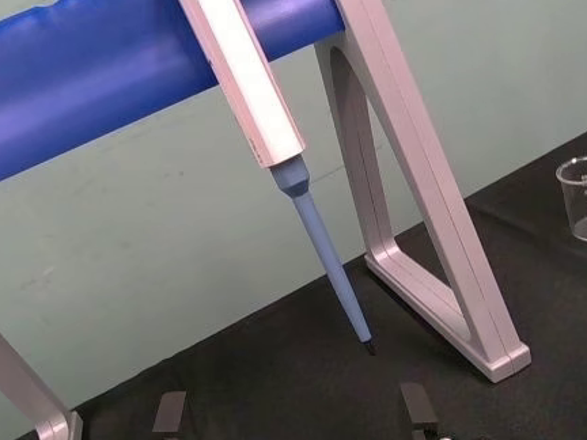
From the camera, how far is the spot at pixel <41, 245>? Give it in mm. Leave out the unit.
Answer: 633
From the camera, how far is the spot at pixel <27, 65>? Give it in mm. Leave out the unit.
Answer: 248
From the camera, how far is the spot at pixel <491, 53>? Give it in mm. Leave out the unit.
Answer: 753
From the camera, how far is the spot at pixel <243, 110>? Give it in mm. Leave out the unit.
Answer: 232
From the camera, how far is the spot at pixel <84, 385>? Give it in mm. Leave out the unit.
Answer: 708
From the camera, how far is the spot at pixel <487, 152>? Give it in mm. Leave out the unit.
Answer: 796
